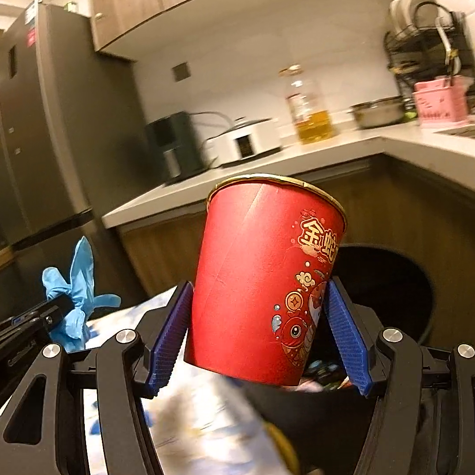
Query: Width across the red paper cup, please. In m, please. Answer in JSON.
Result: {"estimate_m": 0.054}
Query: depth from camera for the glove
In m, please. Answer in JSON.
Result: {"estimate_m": 0.175}
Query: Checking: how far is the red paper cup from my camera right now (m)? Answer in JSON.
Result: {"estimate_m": 0.097}
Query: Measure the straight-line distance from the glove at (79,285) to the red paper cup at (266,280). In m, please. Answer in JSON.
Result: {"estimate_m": 0.169}
